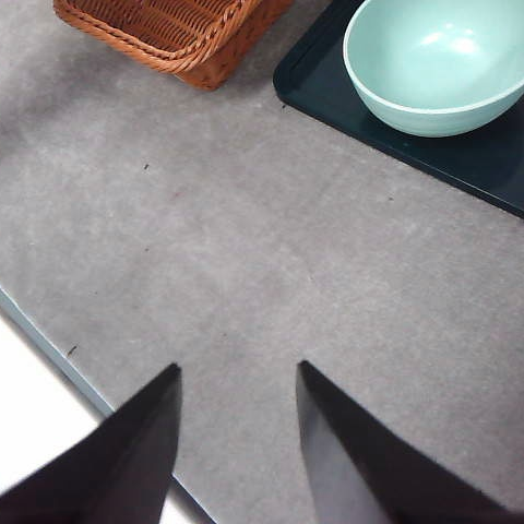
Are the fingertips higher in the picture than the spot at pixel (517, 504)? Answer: Yes.
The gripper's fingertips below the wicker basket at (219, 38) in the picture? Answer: Yes.
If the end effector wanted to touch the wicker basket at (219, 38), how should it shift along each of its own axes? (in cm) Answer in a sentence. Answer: The gripper-frame move from the fingertips to the wicker basket is 1.2 centimetres to the left, 9.2 centimetres up and 28.2 centimetres forward.
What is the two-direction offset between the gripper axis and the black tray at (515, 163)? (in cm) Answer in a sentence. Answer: To face the black tray head-on, the hand should translate 17.5 centimetres to the right and 1.7 centimetres up.
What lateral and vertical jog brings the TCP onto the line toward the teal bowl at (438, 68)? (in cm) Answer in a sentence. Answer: For the TCP to aim directly at the teal bowl, the required in-plane correction is 14.3 centimetres to the right and 7.2 centimetres up.
